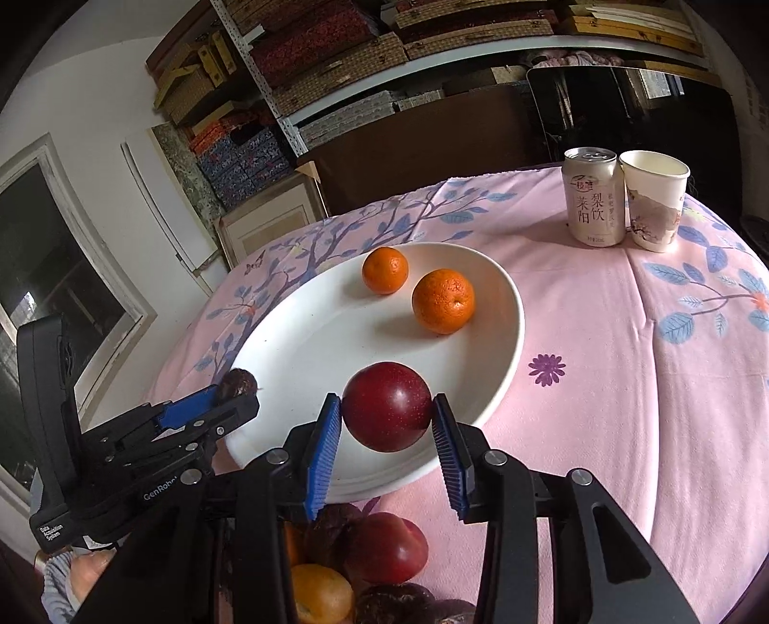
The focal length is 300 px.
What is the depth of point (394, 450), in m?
0.122
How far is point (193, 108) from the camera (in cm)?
91.0
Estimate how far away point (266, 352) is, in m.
0.285
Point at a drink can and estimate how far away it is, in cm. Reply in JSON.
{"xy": [593, 197], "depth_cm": 19.5}
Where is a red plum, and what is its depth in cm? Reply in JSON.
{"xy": [387, 406], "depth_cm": 11.6}
